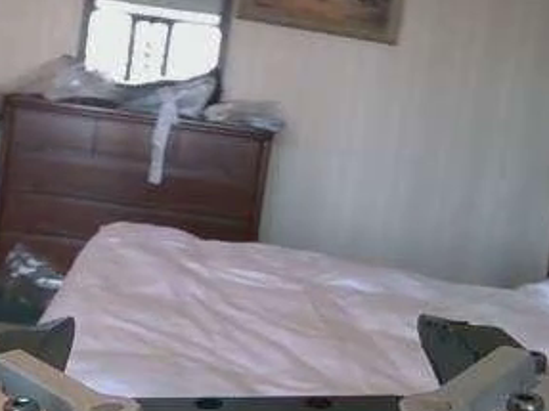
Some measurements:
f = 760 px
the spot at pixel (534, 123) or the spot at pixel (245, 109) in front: The spot at pixel (245, 109)
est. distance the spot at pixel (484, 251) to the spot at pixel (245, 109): 1.52 metres
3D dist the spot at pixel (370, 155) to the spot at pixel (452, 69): 0.60 metres
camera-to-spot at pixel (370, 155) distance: 3.84 metres
